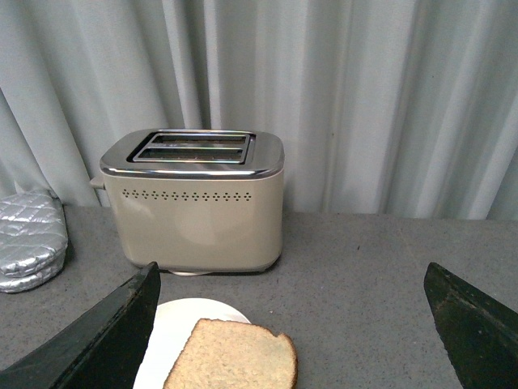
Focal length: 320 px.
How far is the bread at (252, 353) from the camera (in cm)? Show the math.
Actual span: about 13.2 cm
Opposite edges: (180, 353), (295, 353)
Apparent span = 295 - 180 = 115 px
Distance from the camera = focal length * actual span / apparent span = 320 * 13.2 / 115 = 36.7 cm
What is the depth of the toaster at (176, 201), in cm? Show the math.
Actual span: about 23.6 cm
Opposite edges: (109, 200), (282, 203)
Apparent span = sqrt((282 - 109)^2 + (203 - 200)^2) = 173 px
Distance from the camera = focal length * actual span / apparent span = 320 * 23.6 / 173 = 43.7 cm
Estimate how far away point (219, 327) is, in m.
0.394
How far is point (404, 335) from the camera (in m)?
0.404
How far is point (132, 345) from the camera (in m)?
0.081
